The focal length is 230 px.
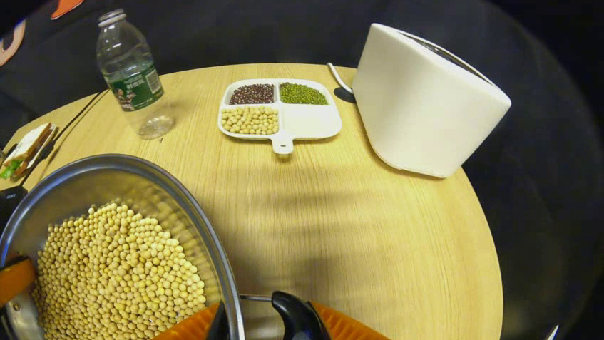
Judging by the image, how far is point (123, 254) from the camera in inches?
5.12

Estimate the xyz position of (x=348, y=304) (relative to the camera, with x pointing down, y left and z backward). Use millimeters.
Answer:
(124, -45, -158)

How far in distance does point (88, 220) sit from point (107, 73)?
0.183 m

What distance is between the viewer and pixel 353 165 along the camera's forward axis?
261 millimetres

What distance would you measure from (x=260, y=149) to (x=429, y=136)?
0.187 meters

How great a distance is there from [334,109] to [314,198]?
16.0 centimetres

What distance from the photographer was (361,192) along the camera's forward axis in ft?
0.775

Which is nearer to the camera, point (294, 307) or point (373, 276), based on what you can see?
point (294, 307)

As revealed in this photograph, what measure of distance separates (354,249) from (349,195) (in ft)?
0.211

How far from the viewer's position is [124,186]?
137mm

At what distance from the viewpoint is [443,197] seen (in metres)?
0.251

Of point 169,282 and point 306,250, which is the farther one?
point 306,250

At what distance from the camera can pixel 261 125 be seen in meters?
0.269

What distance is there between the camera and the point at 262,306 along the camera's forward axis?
15.2cm

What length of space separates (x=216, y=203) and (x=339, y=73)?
39.6 centimetres

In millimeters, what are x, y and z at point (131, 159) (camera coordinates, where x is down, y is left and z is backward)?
(-14, 116, -126)

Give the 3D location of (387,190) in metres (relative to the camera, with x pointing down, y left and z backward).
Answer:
(0.023, -0.097, -0.244)

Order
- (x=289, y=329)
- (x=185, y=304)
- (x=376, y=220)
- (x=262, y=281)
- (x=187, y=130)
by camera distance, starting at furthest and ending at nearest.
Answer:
1. (x=187, y=130)
2. (x=376, y=220)
3. (x=262, y=281)
4. (x=185, y=304)
5. (x=289, y=329)

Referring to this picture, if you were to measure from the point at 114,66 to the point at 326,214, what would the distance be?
28.9cm

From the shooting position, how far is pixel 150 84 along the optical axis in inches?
8.20

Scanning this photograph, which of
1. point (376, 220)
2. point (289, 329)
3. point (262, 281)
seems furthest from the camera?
point (376, 220)

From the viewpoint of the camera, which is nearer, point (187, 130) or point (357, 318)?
point (357, 318)

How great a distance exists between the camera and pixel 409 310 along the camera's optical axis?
0.157 meters
